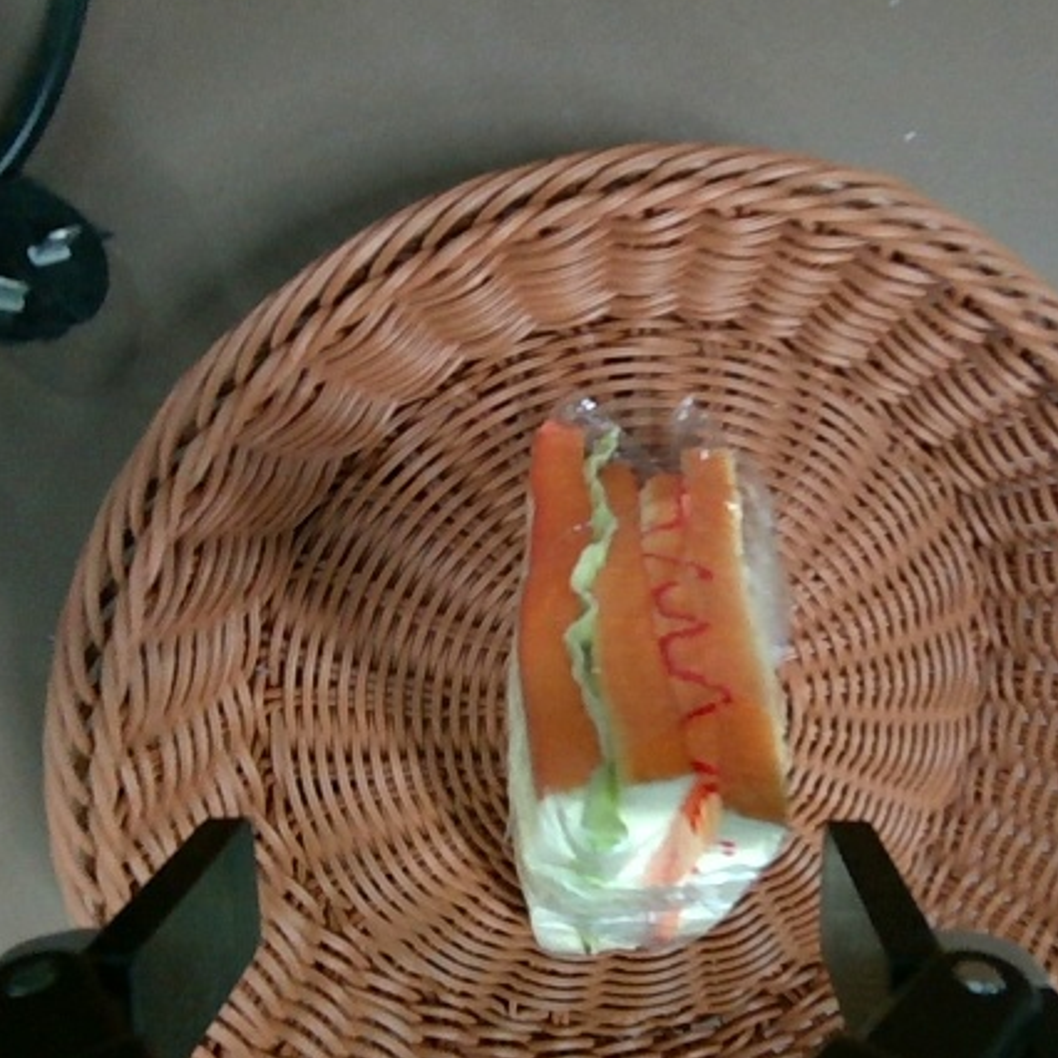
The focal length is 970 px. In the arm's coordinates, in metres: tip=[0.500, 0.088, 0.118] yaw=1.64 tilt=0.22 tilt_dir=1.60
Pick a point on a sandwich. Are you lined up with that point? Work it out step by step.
Sandwich: at (642, 711)
Going straight down, the gripper lands at: (538, 813)
Error right in the picture ≈ 0.018 m
Error up in the picture ≈ 0.018 m
Picture right, in the arm's axes = (cos(yaw), sin(yaw)) = (cos(1.64), sin(1.64)) = (-0.069, 0.998)
Picture up, in the arm's axes = (-sin(yaw), cos(yaw)) = (-0.998, -0.069)
Move = error right × picture right + error up × picture up = 0.018 × (-0.069, 0.998) + 0.018 × (-0.998, -0.069) = (-0.019, 0.017) m
Target = tip + move = (0.500, 0.088) + (-0.019, 0.017) = (0.481, 0.105) m
Length of the move = √((-0.019)² + 0.017²) = 0.025 m
Lined up (within 0.02 m)? 0.025 ≥ 0.02, so no
